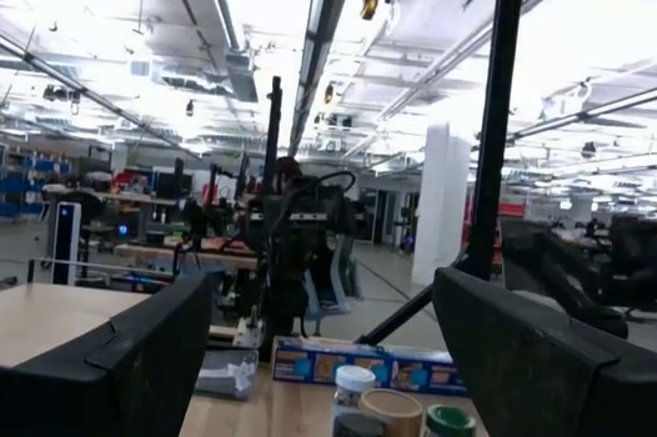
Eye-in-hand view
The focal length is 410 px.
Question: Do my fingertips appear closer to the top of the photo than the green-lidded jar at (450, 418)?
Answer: yes

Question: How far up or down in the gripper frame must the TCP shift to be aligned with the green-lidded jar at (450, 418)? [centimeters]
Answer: 25.4 centimeters down

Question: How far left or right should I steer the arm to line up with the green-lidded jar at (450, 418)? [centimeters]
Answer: 14.5 centimeters to the right

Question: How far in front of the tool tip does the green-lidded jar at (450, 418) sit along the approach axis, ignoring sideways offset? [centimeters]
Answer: 19.5 centimeters

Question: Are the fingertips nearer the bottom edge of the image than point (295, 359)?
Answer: no

